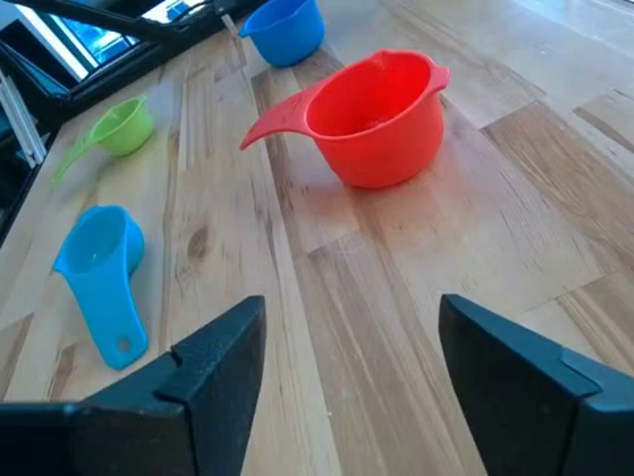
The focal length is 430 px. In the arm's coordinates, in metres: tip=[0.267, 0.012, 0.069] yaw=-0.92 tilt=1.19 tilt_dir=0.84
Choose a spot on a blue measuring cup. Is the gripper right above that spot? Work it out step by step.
Blue measuring cup: pixel (87, 249)
Spot straight below the gripper: (437, 429)
Gap right in the picture ≈ -0.229 m
Gap up in the picture ≈ 0.159 m
Picture right, in the arm's axes = (cos(yaw), sin(yaw)) = (cos(-0.92), sin(-0.92)) = (0.606, -0.796)
Picture up, in the arm's axes = (-sin(yaw), cos(yaw)) = (0.796, 0.606)
Move = gap right × picture right + gap up × picture up = -0.229 × (0.606, -0.796) + 0.159 × (0.796, 0.606) = (-0.012, 0.279) m
Goal = tip + move = (0.267, 0.012) + (-0.012, 0.279) = (0.255, 0.291) m
Length of the move = √((-0.012)² + 0.279²) = 0.279 m
Lined up (within 0.02 m)? 0.279 ≥ 0.02, so no
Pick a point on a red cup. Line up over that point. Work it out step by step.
Red cup: pixel (369, 114)
Spot straight below the gripper: (437, 429)
Gap right in the picture ≈ -0.001 m
Gap up in the picture ≈ 0.195 m
Picture right, in the arm's axes = (cos(yaw), sin(yaw)) = (cos(-0.92), sin(-0.92)) = (0.606, -0.796)
Picture up, in the arm's axes = (-sin(yaw), cos(yaw)) = (0.796, 0.606)
Move = gap right × picture right + gap up × picture up = -0.001 × (0.606, -0.796) + 0.195 × (0.796, 0.606) = (0.155, 0.119) m
Goal = tip + move = (0.267, 0.012) + (0.155, 0.119) = (0.422, 0.131) m
Length of the move = √(0.155² + 0.119²) = 0.195 m
Lined up before moving (within 0.02 m)? 0.195 ≥ 0.02, so no
